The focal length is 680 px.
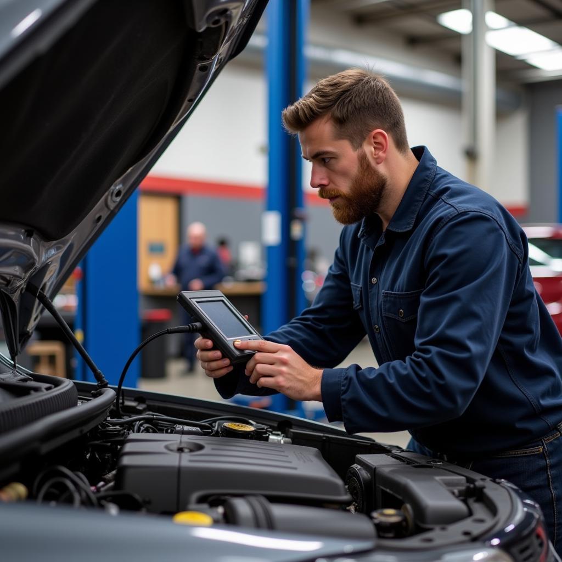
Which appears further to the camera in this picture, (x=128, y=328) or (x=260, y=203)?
(x=260, y=203)

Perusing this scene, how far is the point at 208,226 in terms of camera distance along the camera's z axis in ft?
34.6

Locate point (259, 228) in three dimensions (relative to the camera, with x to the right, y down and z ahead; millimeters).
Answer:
(-350, -869, 11266)

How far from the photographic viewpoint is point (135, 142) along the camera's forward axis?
1.64 m

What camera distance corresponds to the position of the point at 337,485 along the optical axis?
1178 millimetres

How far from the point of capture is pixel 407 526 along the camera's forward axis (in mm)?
1134

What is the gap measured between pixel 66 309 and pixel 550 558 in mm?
5390

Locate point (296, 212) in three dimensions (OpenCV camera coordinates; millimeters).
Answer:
(104, -474, 4676)

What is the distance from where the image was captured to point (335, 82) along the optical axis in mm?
1568

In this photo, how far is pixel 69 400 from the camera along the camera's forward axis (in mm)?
1350

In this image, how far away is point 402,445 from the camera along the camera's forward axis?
3990mm

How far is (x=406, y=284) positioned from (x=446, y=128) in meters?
13.4

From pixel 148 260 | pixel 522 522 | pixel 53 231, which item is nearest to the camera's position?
pixel 522 522

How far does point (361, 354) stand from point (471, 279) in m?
7.92

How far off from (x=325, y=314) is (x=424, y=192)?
0.47 m

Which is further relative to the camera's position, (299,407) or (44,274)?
(299,407)

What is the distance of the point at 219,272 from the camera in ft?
25.0

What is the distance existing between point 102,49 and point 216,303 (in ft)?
2.07

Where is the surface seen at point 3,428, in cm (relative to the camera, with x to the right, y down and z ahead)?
(-45, 24, 110)

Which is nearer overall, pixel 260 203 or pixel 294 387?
pixel 294 387

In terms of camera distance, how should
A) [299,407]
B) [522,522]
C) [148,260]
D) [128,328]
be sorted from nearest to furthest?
[522,522] < [128,328] < [299,407] < [148,260]

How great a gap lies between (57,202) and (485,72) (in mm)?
5983

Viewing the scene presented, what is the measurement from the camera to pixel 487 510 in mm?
1149
